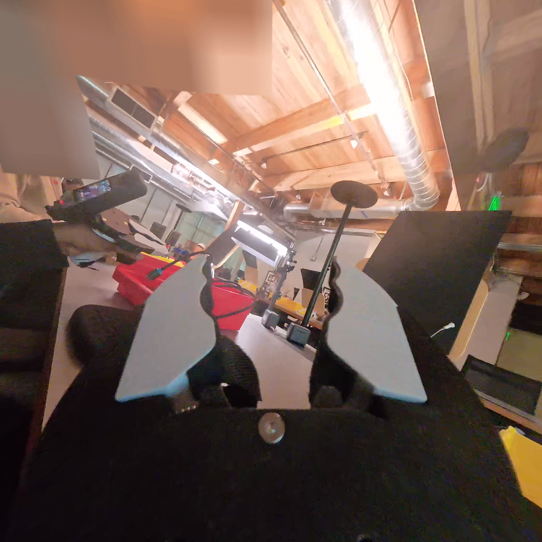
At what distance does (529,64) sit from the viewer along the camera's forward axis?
194.8 centimetres

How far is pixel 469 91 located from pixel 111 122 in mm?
6015

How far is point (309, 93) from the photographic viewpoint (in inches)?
119.67

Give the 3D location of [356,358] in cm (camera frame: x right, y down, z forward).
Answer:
(2.6, 2.7, 6.9)

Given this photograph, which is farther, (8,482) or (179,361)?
(8,482)

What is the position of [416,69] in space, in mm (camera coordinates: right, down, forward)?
(1362, -1892, 2147)

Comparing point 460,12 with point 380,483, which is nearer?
point 380,483

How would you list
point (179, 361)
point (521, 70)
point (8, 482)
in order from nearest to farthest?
point (179, 361) → point (8, 482) → point (521, 70)

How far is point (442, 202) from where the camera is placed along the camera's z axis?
10.390 ft

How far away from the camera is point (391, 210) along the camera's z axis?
347.6 centimetres

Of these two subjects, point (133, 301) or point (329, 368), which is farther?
point (133, 301)

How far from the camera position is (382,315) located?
8.5cm

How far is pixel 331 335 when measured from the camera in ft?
0.253

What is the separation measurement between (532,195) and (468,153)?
82.79 inches

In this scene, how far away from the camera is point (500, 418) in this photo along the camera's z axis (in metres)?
1.252

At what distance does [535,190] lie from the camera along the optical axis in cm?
309.7

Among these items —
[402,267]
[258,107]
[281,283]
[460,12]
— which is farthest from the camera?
[258,107]

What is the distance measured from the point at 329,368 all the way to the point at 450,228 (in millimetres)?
795

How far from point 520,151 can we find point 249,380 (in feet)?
11.035

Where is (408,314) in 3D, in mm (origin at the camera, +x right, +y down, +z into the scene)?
(51, 16, 86)

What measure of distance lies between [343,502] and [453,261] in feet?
2.405

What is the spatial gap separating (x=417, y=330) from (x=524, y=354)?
7.517 metres

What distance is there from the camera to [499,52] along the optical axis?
1.741m
